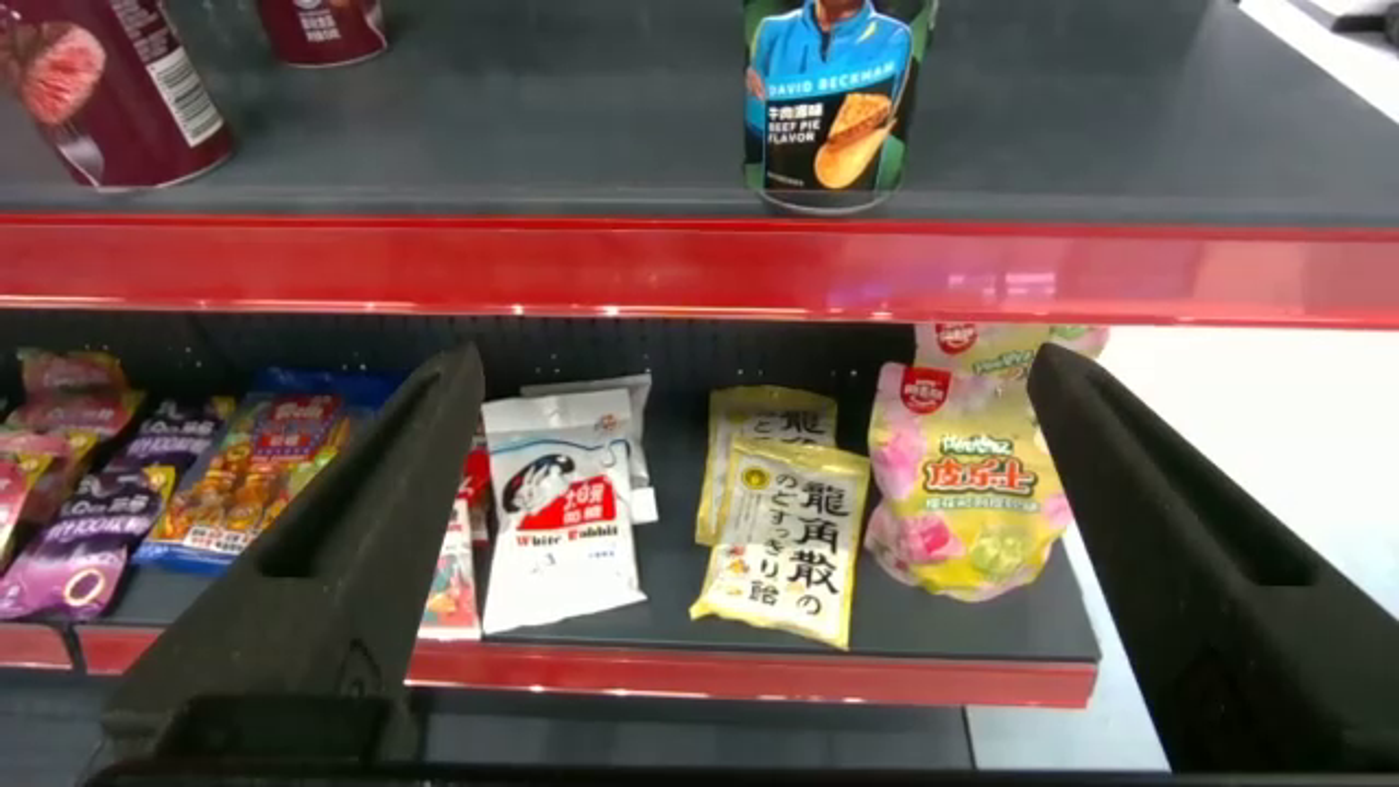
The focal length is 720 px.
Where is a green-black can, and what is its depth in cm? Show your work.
Pixel: (829, 99)
Edges: (744, 104), (905, 108)
Apparent span = √((905 - 744)² + (108 - 104)²) = 161 px
Actual span ≈ 6.0 cm
Depth = focal length · actual span / apparent span = 720 · 6.0 / 161 = 26.8 cm
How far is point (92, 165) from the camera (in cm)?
29.8
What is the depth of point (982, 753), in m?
1.009
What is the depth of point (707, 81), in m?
0.386
